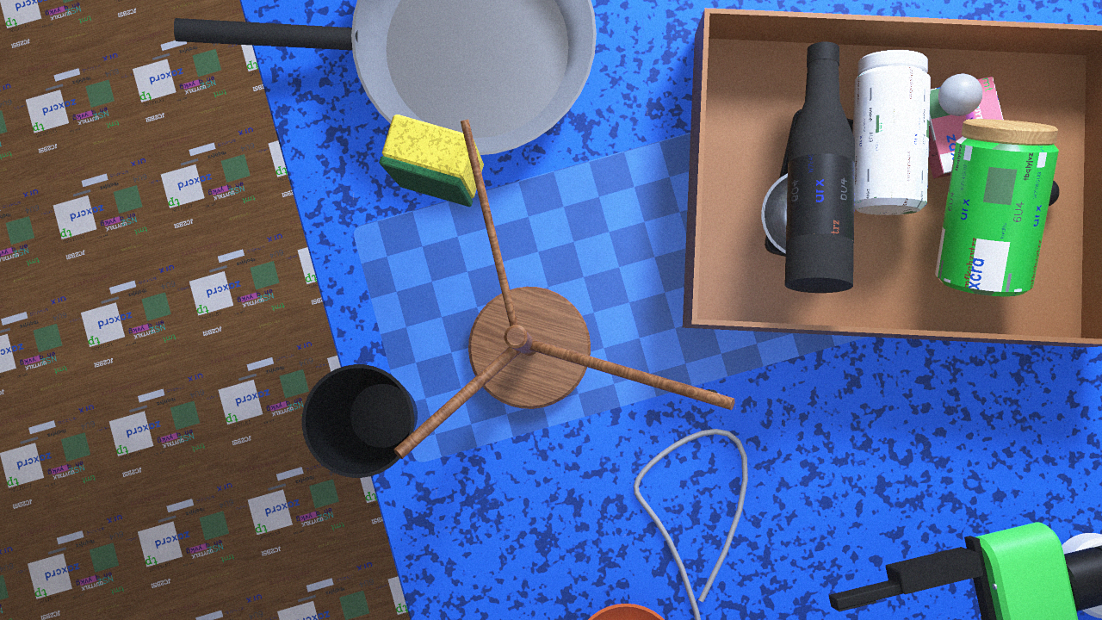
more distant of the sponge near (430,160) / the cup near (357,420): the cup
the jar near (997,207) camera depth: 917 millimeters
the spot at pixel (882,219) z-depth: 1024 millimeters
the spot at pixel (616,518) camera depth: 1011 millimeters
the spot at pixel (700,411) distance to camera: 1017 millimeters
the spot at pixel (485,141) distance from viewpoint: 1020 millimeters
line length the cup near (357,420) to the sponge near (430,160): 301 millimeters
